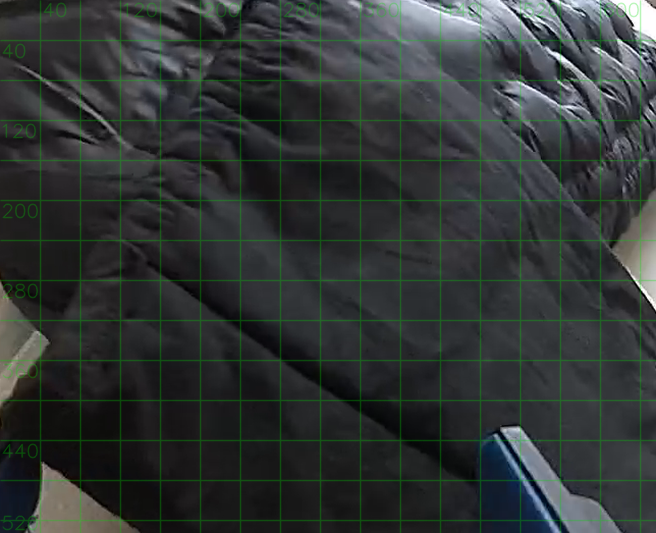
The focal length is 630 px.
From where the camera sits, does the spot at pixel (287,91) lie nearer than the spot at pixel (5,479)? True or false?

False

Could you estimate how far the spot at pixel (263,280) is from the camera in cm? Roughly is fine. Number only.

13

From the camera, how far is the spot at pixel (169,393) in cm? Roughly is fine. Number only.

11

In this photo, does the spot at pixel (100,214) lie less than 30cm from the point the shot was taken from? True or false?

True

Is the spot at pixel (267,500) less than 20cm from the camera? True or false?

True

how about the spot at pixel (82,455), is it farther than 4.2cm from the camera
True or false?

True

